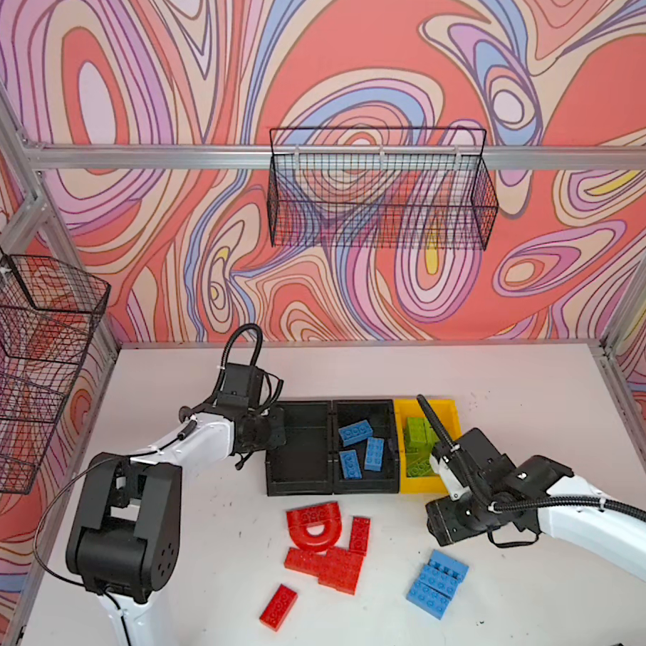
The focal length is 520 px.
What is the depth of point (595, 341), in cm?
130.5
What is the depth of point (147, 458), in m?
0.551
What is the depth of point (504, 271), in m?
1.153
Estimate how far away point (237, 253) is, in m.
1.106
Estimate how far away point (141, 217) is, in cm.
103.0
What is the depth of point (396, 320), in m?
1.251
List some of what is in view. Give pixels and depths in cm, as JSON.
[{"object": "red arch lego", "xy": [327, 515], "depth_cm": 94.4}, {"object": "red lego", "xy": [273, 615], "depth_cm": 83.0}, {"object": "red lego plate cluster", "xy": [340, 569], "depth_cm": 87.7}, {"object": "red lego upright slim", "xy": [360, 532], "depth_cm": 92.2}]
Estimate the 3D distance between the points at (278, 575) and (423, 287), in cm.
68.4
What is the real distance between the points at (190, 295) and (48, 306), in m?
0.285
